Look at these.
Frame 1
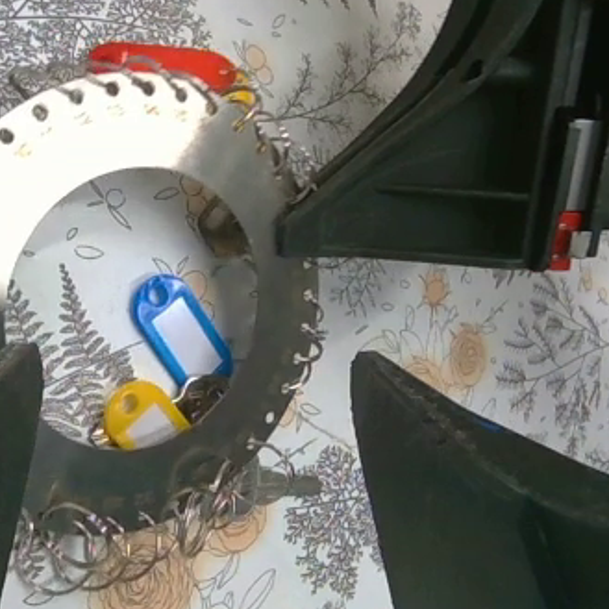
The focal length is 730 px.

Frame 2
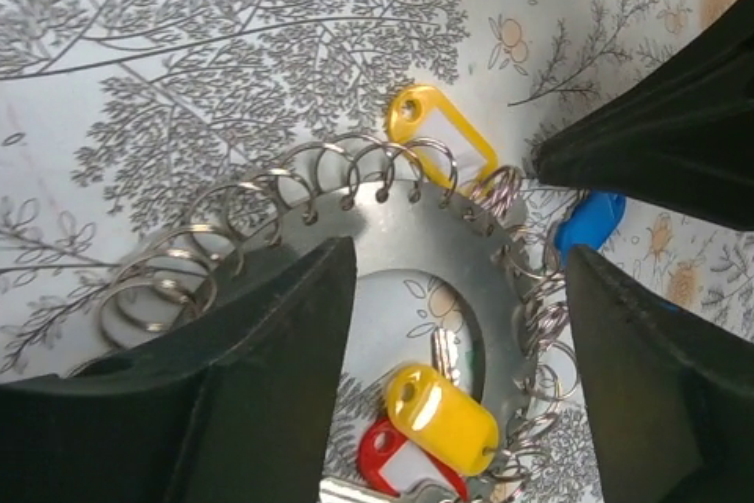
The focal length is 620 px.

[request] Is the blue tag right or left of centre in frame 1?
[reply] Left
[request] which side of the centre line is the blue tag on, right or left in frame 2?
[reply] Right
